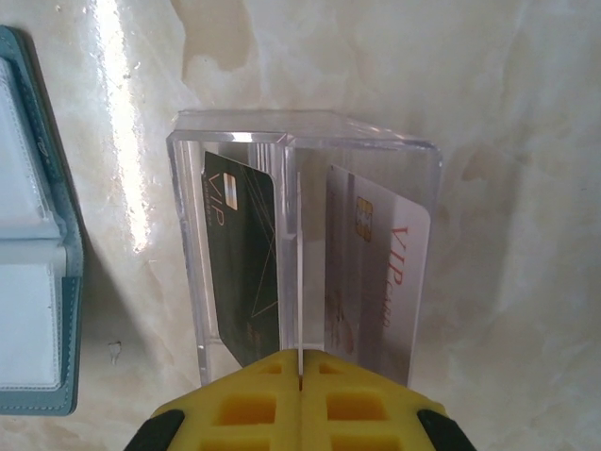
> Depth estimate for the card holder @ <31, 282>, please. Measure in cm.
around 15.2 cm
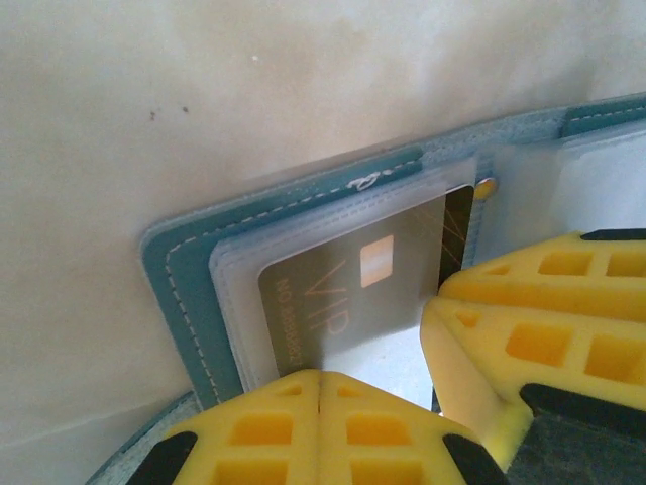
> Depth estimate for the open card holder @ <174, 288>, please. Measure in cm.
around 6.9 cm
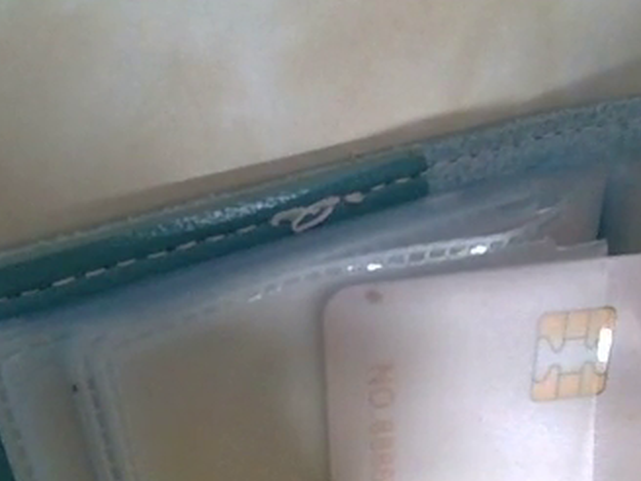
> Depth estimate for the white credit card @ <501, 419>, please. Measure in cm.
around 8.5 cm
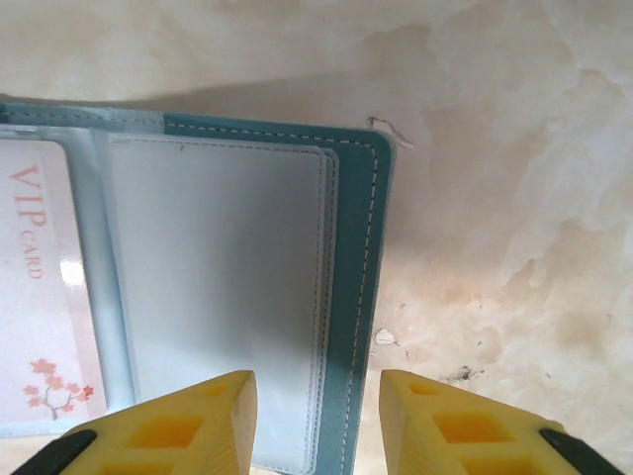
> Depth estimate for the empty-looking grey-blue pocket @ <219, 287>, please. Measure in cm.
around 9.8 cm
